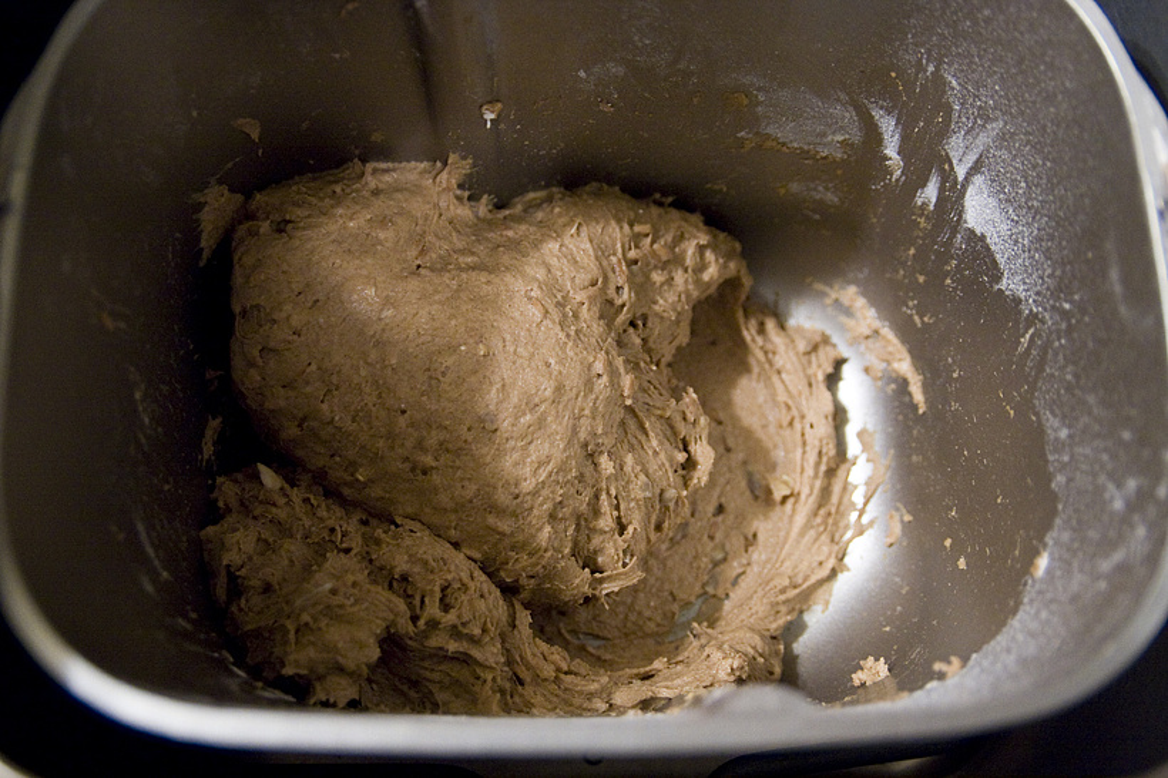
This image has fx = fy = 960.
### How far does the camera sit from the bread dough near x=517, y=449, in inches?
about 8 inches

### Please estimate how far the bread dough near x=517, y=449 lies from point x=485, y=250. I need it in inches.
about 2 inches

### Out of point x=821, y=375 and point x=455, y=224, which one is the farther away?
point x=821, y=375

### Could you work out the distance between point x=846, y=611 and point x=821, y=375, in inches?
about 2 inches

